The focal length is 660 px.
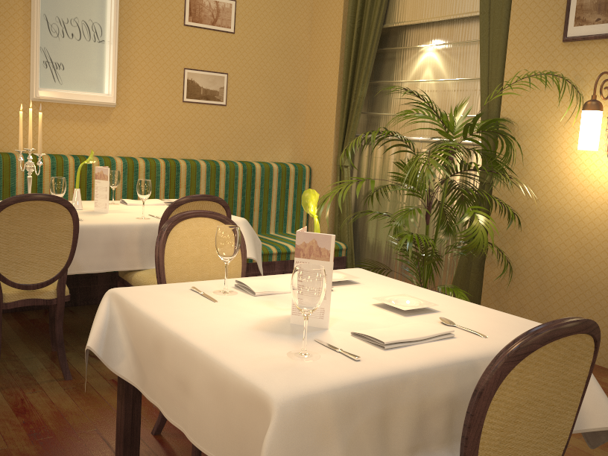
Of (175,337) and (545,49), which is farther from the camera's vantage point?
(545,49)

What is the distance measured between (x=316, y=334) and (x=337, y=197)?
444 cm

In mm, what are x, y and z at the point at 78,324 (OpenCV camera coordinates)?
(-1453, 622, 4255)

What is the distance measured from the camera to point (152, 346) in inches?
73.9

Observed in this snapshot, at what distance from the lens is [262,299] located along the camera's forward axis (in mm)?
2192

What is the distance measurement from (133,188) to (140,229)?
5.93 ft

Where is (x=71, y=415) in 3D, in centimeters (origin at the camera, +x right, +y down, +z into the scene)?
(-103, 83, 294)

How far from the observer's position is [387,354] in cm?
172

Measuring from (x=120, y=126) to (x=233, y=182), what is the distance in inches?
43.9

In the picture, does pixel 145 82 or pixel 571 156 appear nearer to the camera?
pixel 571 156

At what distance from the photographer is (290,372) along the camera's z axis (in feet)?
5.05

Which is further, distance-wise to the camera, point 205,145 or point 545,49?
point 205,145

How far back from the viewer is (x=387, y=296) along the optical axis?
226 centimetres

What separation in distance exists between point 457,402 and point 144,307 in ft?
3.09

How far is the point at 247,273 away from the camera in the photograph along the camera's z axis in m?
5.46

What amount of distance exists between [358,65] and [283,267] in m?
1.95

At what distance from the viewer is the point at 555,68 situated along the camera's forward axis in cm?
433

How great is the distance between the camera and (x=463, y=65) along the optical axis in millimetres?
5236

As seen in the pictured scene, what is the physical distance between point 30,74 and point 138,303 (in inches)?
143

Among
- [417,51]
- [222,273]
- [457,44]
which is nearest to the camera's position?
[222,273]

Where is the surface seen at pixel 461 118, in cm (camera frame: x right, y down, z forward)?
(101, -70, 422)

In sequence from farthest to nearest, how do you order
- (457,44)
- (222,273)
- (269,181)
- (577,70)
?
1. (269,181)
2. (457,44)
3. (577,70)
4. (222,273)

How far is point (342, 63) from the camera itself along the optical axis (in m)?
6.15
